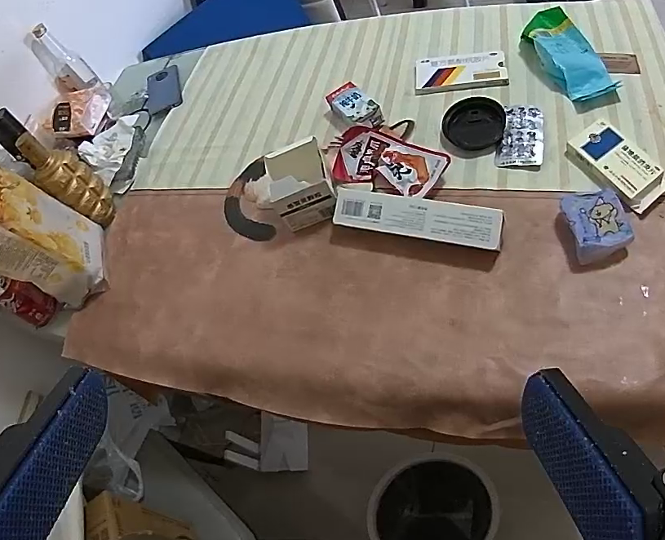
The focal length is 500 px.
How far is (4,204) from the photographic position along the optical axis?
2.039ft

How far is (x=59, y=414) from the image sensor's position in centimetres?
9.2

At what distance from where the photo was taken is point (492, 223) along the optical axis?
55.8 cm

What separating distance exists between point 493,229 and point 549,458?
480 mm

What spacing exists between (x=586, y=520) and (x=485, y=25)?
2.816 ft

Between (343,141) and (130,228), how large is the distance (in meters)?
0.388

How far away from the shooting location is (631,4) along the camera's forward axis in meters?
0.698

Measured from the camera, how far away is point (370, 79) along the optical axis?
791mm

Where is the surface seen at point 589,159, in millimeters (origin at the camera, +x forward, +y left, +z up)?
(581, -332, 135)

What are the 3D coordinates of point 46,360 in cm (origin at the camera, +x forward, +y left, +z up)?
(96.1, 61.2, -20.7)

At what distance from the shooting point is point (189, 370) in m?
0.646

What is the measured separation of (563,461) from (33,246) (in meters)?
0.733

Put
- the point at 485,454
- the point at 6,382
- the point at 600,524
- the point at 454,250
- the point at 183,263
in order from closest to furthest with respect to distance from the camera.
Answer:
the point at 600,524, the point at 454,250, the point at 183,263, the point at 6,382, the point at 485,454

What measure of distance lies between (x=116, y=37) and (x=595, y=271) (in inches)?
45.09

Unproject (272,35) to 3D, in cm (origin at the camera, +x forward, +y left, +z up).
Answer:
(95.3, 12.1, 47.8)

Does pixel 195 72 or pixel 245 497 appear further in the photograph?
pixel 245 497

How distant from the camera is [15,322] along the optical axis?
88.4 cm

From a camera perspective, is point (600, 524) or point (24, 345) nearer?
point (600, 524)

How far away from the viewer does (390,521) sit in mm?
960

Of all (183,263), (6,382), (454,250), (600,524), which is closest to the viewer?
(600,524)

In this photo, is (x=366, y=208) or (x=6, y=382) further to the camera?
(x=6, y=382)

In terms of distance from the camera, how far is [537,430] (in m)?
0.110

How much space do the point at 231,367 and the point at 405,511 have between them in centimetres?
65.4
